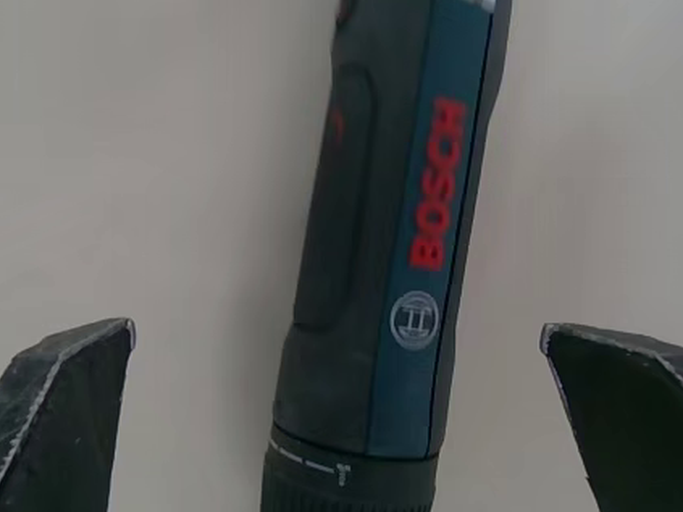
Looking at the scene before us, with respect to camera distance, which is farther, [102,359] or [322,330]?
[322,330]

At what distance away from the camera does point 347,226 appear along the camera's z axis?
0.118 m

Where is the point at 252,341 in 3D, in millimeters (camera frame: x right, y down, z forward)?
(-19, 18, 135)

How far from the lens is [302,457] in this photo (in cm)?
11.7

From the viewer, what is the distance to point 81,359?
0.078m

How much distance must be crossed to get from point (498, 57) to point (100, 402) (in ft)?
0.315

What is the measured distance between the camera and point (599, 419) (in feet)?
0.297

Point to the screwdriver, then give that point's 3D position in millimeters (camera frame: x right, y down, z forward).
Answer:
[399, 239], at (10, -3, 117)

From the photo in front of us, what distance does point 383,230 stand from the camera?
0.117 metres

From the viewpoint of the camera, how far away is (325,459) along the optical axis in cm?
11.6

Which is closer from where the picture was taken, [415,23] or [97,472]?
[97,472]

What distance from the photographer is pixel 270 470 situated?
118 millimetres

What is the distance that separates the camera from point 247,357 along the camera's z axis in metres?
0.134

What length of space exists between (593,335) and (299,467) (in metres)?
0.057

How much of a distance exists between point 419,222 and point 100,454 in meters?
0.067

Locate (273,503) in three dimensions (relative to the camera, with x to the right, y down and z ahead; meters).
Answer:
(-0.013, 0.046, 0.117)

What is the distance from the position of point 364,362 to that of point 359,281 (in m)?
0.015
